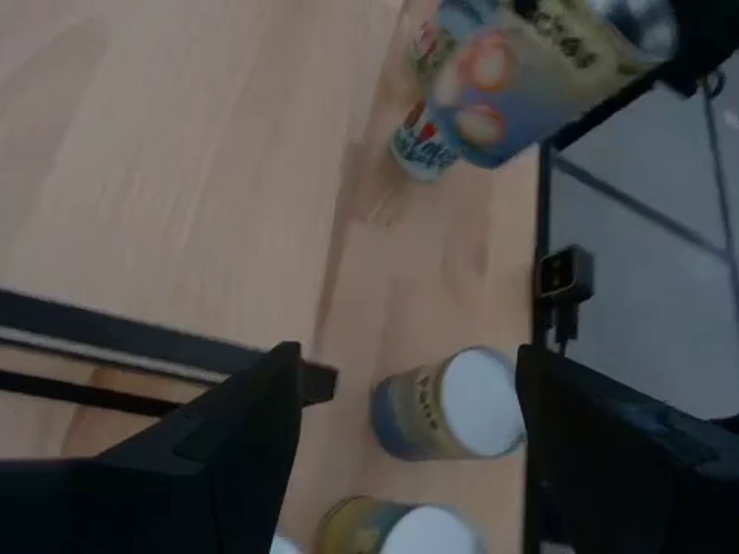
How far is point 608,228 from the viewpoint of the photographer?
6.251 feet

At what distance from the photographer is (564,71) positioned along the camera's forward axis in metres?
0.221

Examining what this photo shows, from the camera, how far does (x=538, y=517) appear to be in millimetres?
408

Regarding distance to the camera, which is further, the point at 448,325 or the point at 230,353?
the point at 448,325

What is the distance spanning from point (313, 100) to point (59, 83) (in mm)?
114

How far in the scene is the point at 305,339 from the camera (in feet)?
0.707

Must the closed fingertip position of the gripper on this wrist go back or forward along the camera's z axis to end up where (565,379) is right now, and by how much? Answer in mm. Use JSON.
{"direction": "back", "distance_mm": 24}

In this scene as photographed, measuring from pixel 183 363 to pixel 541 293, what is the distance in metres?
0.381

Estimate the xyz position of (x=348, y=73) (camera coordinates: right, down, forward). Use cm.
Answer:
(-1.1, -11.3, 27.7)

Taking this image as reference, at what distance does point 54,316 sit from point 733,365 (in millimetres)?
2396

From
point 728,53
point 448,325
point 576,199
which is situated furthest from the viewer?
point 576,199

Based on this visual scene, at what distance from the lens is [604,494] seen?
74 mm

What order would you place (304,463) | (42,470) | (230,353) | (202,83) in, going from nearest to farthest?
(42,470) → (230,353) → (202,83) → (304,463)

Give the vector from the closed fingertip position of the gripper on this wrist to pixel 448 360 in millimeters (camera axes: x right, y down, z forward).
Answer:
(39, 32, 200)

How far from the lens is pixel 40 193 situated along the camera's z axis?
0.188m

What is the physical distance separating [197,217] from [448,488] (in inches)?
11.34

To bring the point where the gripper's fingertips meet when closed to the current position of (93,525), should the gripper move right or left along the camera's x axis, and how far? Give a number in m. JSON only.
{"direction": "left", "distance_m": 0.031}

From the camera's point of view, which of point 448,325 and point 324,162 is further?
point 448,325

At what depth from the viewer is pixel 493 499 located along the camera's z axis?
0.397 meters

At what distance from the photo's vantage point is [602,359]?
165.5 centimetres

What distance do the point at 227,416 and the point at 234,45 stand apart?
231 millimetres

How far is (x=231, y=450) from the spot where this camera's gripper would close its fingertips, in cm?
5.4

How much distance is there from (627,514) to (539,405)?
0.027m

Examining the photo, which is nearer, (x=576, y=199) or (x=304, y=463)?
(x=304, y=463)

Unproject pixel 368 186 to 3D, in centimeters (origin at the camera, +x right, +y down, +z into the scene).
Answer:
(-0.1, -8.0, 44.3)

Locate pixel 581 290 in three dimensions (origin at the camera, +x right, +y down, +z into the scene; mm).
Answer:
(188, 12, 439)

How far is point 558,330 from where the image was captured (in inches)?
17.81
